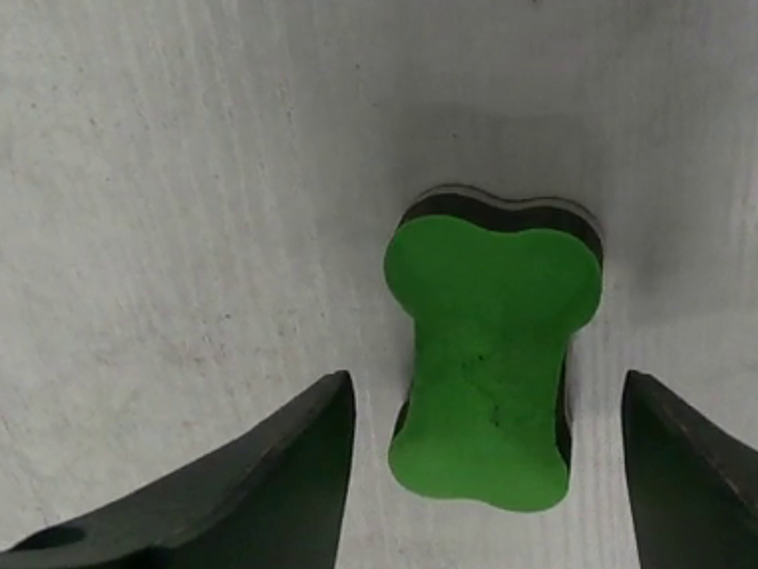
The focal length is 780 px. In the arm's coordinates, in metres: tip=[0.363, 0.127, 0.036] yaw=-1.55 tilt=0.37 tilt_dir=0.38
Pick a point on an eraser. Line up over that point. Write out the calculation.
Eraser: pixel (488, 392)
Where the gripper would land: (487, 383)
Offset right in the picture ≈ 0.000 m
Offset up in the picture ≈ -0.002 m
Picture right, in the arm's axes = (cos(yaw), sin(yaw)) = (cos(-1.55), sin(-1.55)) = (0.021, -1.000)
Picture up, in the arm's axes = (-sin(yaw), cos(yaw)) = (1.000, 0.021)
Move = offset right × picture right + offset up × picture up = 0.000 × (0.021, -1.000) + (-0.002) × (1.000, 0.021) = (-0.002, 0.000) m
New position = tip + move = (0.363, 0.127) + (-0.002, 0.000) = (0.361, 0.127) m
Length of the move = √((-0.002)² + 0.000²) = 0.002 m
Lined up before moving (within 0.02 m)? 0.002 < 0.02, so yes
